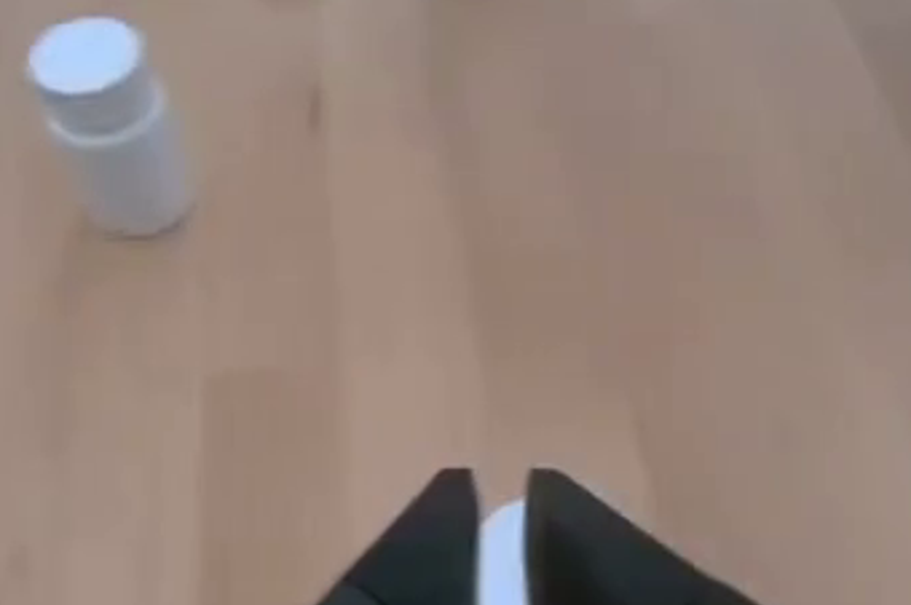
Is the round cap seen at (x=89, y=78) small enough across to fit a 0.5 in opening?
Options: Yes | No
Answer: No
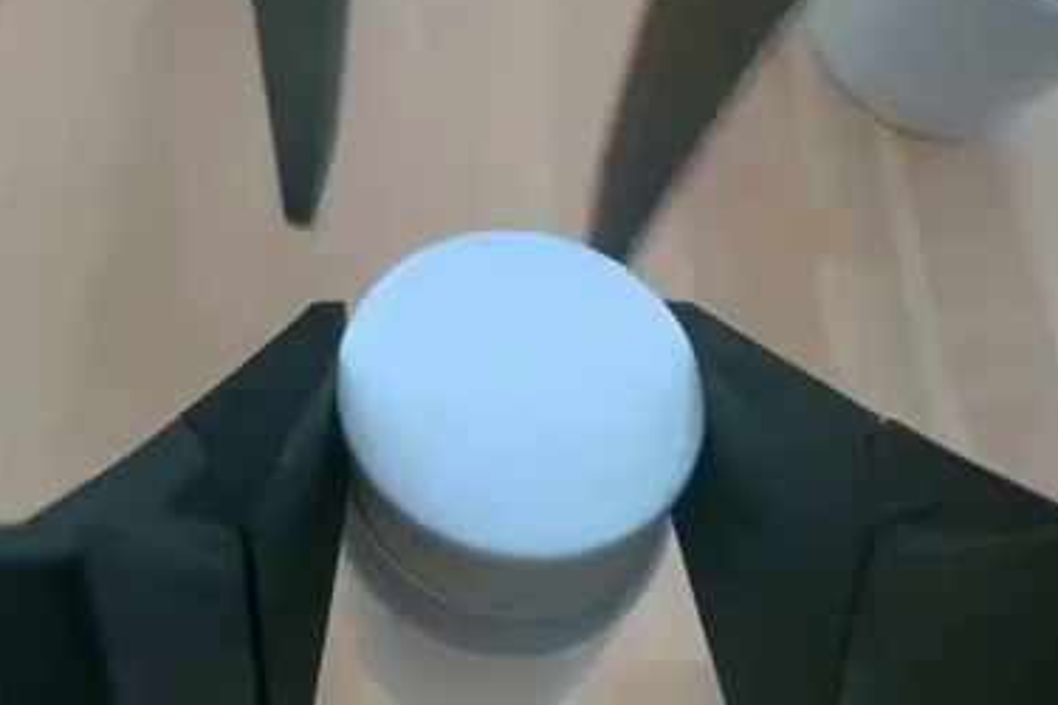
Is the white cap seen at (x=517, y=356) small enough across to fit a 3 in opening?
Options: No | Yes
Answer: Yes
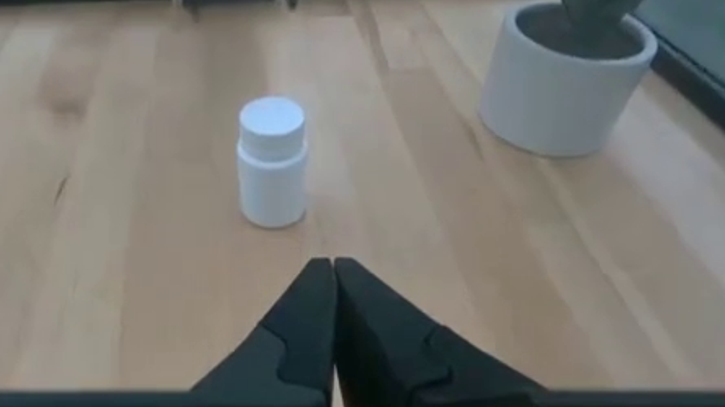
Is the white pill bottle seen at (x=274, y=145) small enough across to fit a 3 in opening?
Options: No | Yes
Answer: Yes
